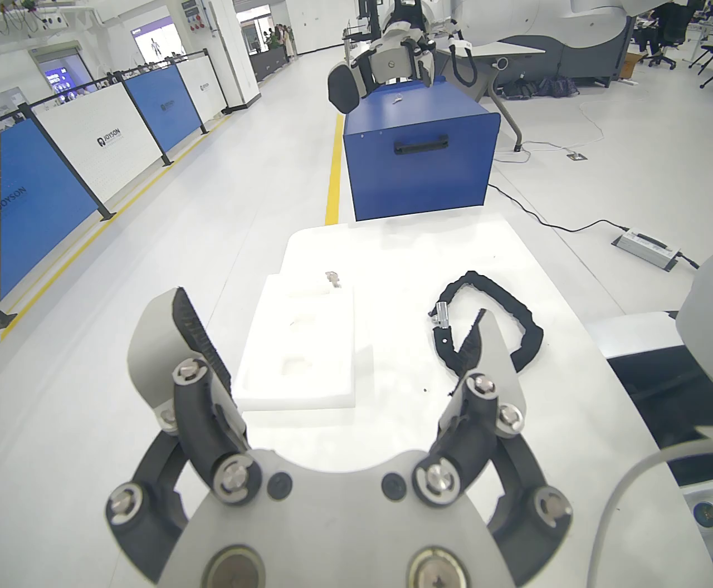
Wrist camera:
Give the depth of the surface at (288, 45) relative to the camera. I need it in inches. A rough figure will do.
Approximately 236 inches.
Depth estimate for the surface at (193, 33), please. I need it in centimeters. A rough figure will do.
It's 440 centimeters away.
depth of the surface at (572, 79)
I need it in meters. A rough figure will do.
Estimated at 3.29 meters.
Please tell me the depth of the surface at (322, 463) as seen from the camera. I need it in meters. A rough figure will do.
I'd estimate 0.37 meters.
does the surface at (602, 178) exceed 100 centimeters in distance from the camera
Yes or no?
Yes.
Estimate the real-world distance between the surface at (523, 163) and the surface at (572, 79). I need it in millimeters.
My estimate is 2812 millimeters.
